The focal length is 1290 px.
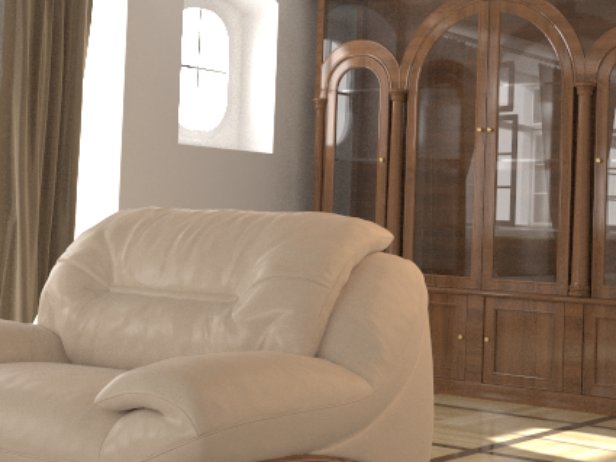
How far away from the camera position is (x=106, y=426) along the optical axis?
2.80 meters

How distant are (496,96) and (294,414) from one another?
409 centimetres

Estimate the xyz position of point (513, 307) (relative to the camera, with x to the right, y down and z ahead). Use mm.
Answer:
(1039, 385, 6555)

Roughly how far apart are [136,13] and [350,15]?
143 cm

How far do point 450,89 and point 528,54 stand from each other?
1.58 ft

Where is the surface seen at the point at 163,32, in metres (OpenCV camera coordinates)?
(-0.74, -1.01, 6.48)

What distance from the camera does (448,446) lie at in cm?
517

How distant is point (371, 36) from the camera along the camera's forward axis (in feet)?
23.4

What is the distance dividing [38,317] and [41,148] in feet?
8.06

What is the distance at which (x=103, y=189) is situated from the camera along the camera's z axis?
6.33 metres

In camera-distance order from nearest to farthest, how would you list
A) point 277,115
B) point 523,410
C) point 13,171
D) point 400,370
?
1. point 400,370
2. point 13,171
3. point 523,410
4. point 277,115

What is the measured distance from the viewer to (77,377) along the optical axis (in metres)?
3.08

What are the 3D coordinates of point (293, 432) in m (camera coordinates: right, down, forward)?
(-0.03, 0.44, 2.86)

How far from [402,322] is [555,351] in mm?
3304

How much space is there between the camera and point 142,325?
3402 millimetres

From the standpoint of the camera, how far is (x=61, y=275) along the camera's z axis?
3658 millimetres

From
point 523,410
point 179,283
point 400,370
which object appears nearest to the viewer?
point 400,370

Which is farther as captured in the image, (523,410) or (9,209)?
(523,410)

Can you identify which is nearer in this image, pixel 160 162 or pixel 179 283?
pixel 179 283

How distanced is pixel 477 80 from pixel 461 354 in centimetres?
143

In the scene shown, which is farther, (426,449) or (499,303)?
(499,303)

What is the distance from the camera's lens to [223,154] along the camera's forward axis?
6903 mm

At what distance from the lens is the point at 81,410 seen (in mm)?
2859
